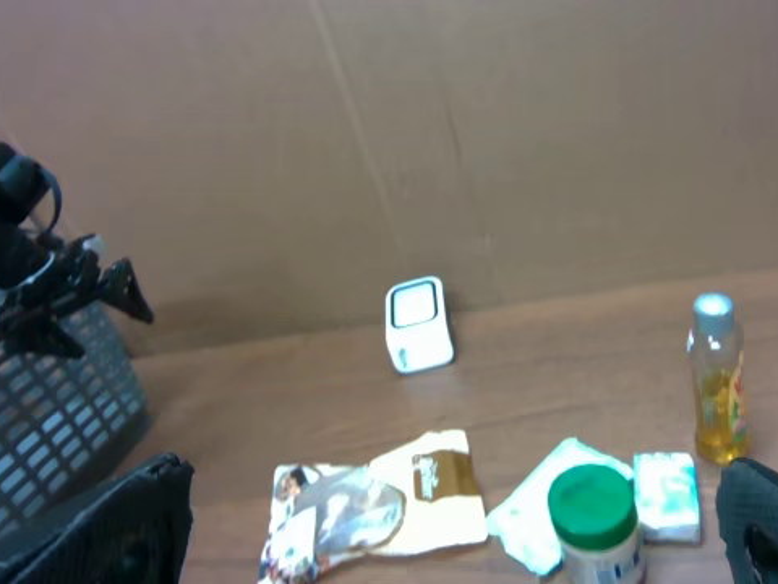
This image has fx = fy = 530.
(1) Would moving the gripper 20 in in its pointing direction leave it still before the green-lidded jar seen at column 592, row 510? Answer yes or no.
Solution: No
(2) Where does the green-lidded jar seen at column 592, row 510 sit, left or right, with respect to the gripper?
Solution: Right
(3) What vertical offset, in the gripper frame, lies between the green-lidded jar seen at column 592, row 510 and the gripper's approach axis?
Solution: Down by 9 in
